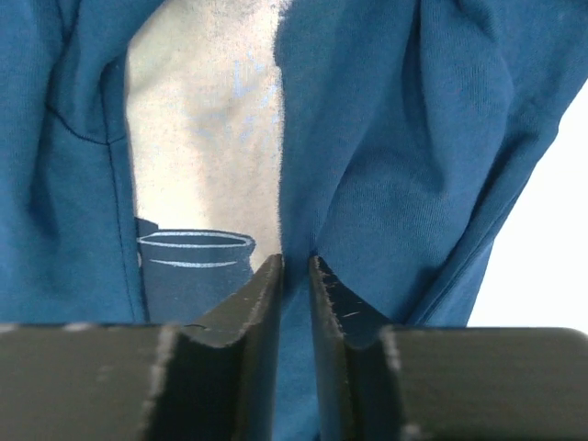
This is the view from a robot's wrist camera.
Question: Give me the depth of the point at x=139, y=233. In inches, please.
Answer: 5.5 inches

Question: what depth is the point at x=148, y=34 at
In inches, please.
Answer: 4.6 inches

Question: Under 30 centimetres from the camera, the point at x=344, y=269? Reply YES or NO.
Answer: YES

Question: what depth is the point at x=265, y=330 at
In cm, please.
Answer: 8.0 centimetres

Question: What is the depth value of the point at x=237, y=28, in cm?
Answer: 11.9 centimetres

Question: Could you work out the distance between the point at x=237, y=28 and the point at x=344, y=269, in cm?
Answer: 10.1 centimetres

